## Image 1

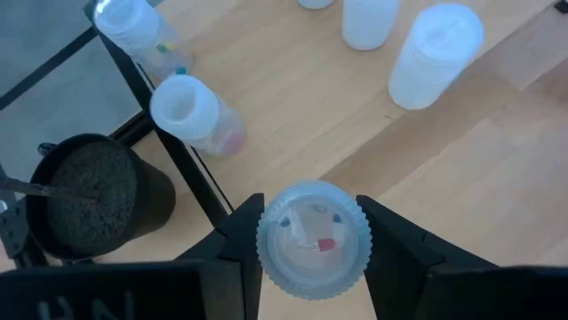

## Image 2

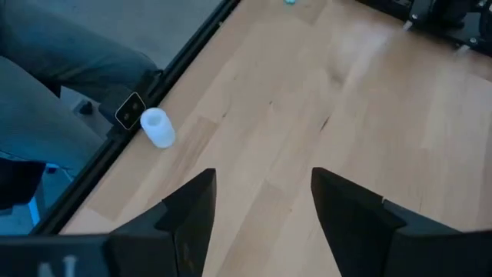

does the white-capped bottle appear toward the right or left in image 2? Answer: left
